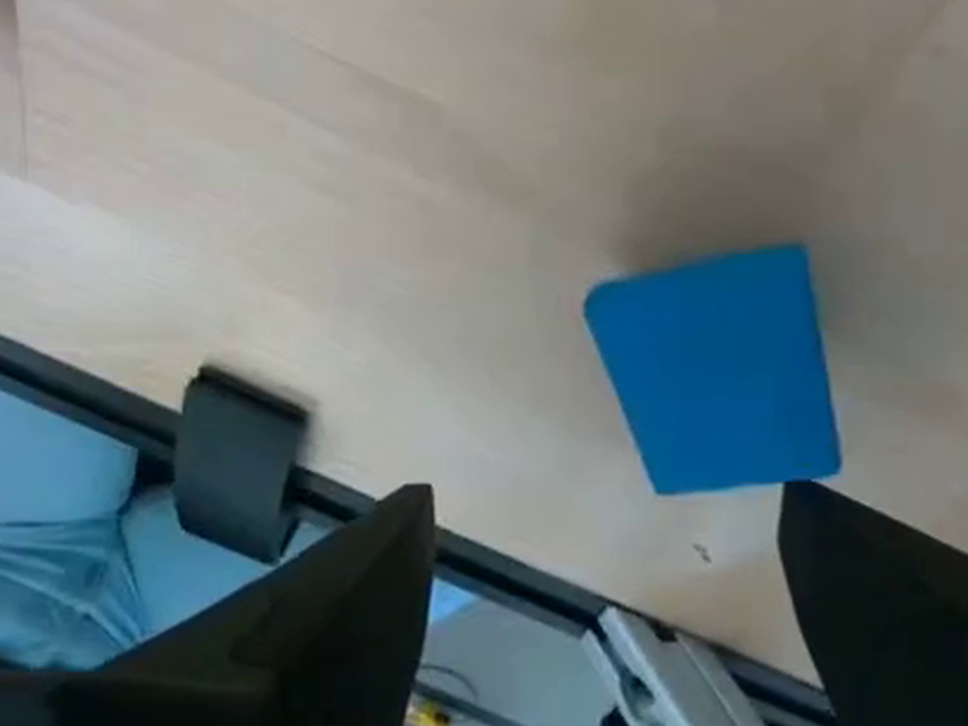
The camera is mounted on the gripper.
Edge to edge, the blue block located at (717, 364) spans 2.9 cm.
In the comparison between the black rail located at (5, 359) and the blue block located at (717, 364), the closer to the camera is the blue block.
